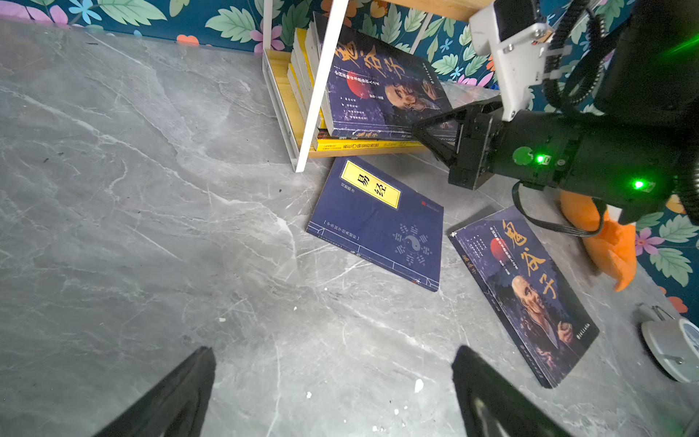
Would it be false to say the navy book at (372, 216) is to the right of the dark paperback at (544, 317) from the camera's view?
yes
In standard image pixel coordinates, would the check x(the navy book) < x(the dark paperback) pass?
yes
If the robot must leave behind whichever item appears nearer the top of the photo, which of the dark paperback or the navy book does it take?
the dark paperback
